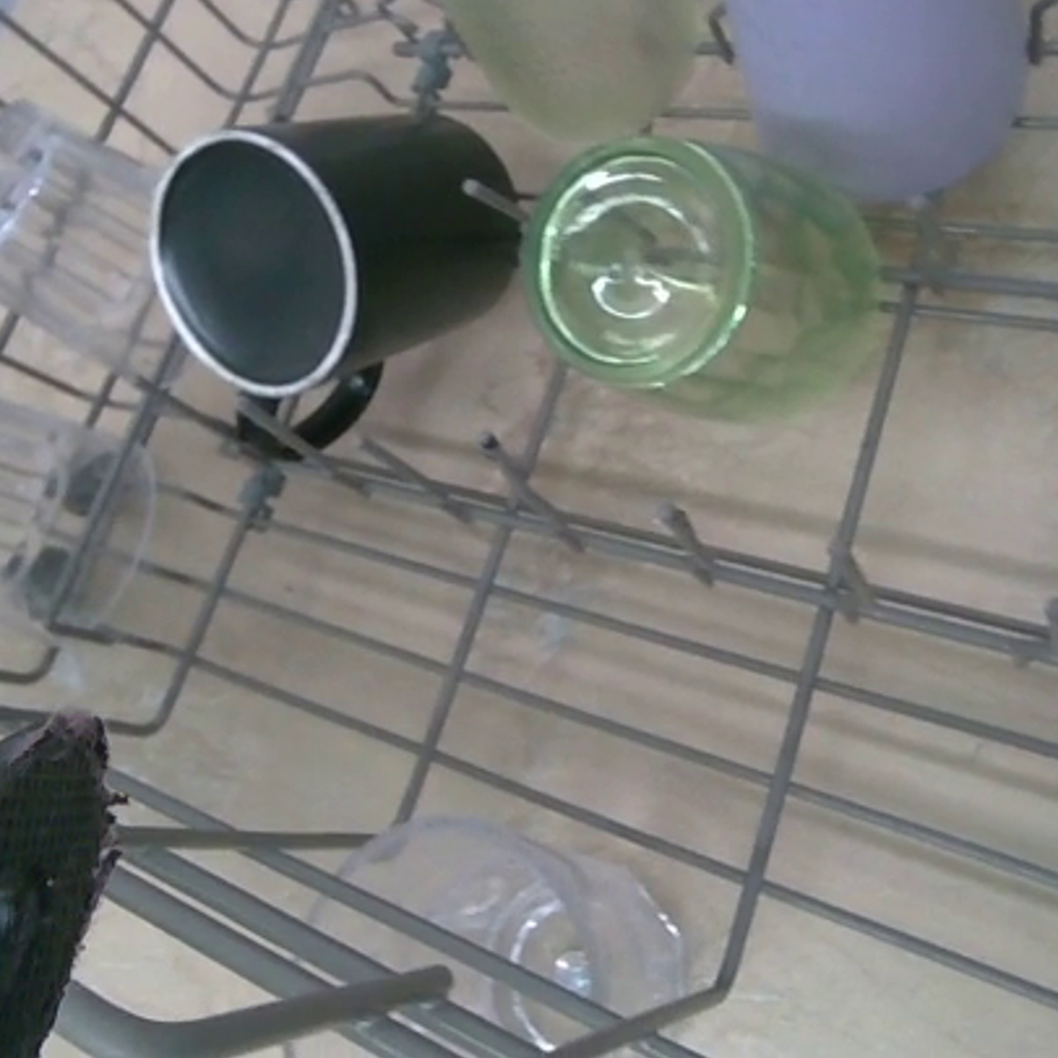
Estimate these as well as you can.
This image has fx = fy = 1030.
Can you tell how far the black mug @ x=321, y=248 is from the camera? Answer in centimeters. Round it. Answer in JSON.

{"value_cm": 31}

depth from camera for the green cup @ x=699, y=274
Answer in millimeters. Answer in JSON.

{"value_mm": 253}

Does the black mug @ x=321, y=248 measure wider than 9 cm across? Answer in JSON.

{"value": true}

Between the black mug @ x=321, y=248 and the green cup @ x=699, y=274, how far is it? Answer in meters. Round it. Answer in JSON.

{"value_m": 0.12}

